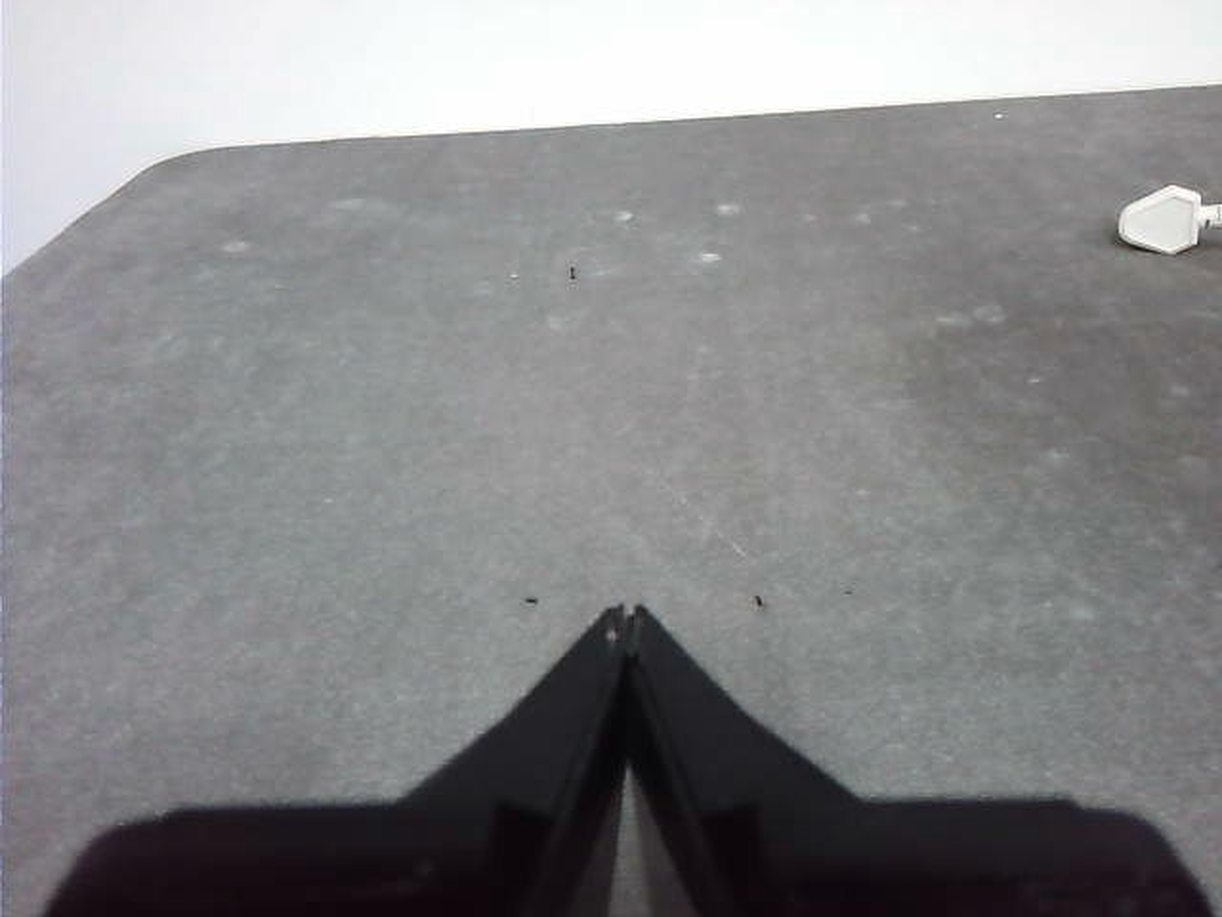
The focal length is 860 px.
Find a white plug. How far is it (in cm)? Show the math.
Position in the image: (1169, 218)
Opposite edges: (1170, 186), (1170, 253)
Size in the image = 253 − 186 = 67 px
Actual size ≈ 3.3 cm
Depth = focal length × actual size ÷ size in the image = 860 × 3.3 ÷ 67 = 42.4 cm
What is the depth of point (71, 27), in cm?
66.0
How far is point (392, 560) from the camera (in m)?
0.29
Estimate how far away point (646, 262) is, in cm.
47.4
